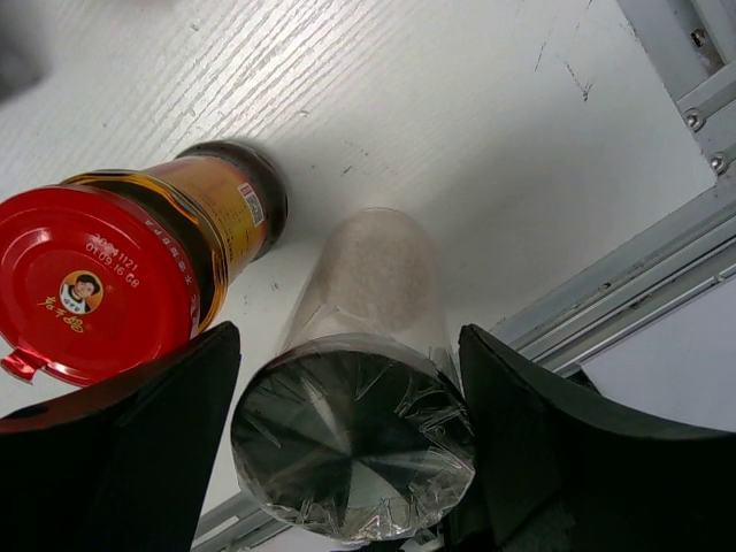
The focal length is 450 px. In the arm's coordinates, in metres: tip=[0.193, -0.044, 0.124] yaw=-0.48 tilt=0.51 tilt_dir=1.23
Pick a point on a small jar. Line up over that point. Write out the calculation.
Small jar: pixel (123, 259)
Going straight down, the gripper lands at: (349, 333)
Gap right in the image ~ -0.059 m
Gap up in the image ~ 0.031 m
Image right, in the arm's axes = (cos(yaw), sin(yaw)) = (cos(-0.48), sin(-0.48)) = (0.887, -0.462)
Image up, in the arm's axes = (-sin(yaw), cos(yaw)) = (0.462, 0.887)
Move = gap right * image right + gap up * image up = -0.059 * (0.887, -0.462) + 0.031 * (0.462, 0.887) = (-0.038, 0.055) m
New position = tip + move = (0.193, -0.044) + (-0.038, 0.055) = (0.155, 0.011) m
Distance to move = sqrt((-0.038)**2 + 0.055**2) = 0.067 m
Lined up before moving (within 0.02 m)? 0.067 >= 0.02, so no
